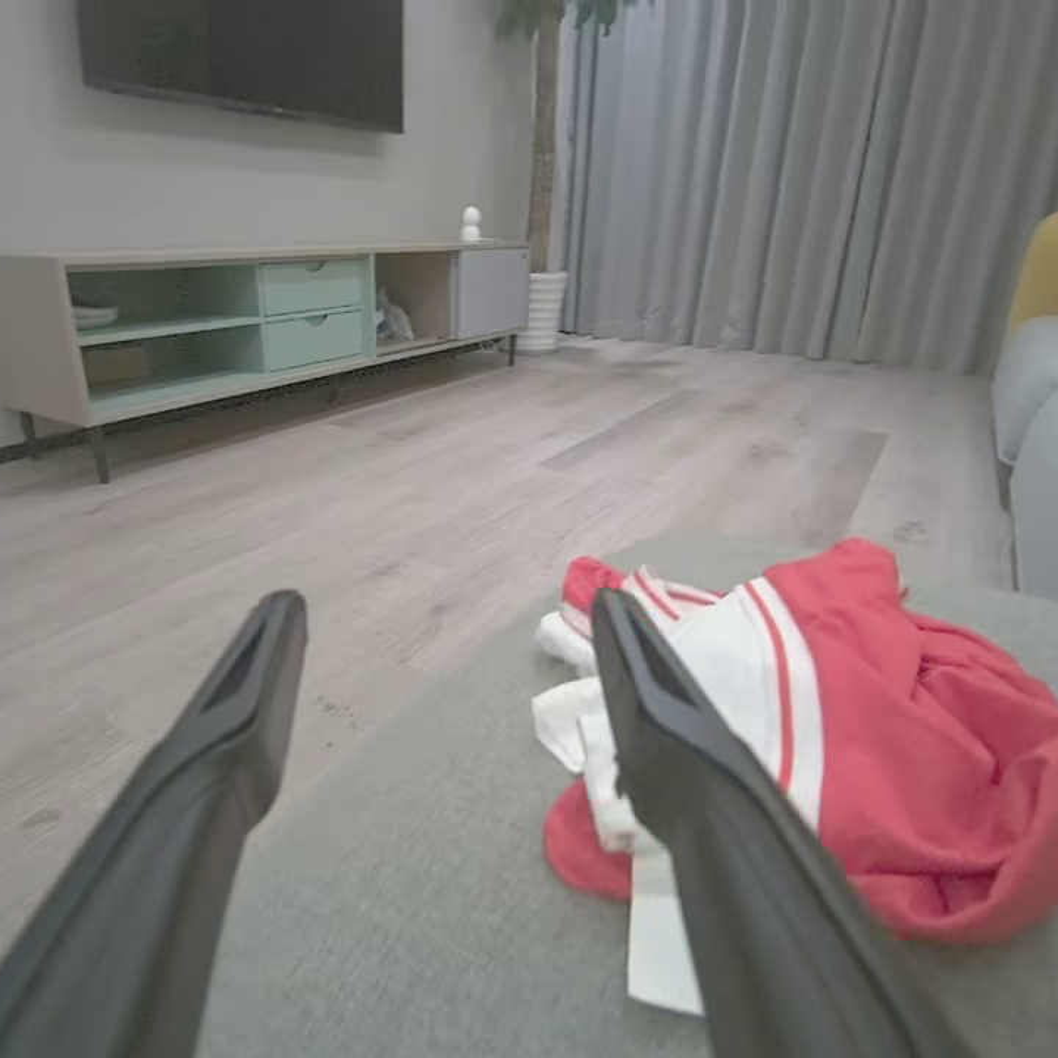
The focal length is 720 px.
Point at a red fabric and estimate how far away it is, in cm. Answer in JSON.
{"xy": [594, 869], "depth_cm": 24.3}
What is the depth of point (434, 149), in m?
2.855
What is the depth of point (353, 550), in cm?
139.4
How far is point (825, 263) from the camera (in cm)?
324.6
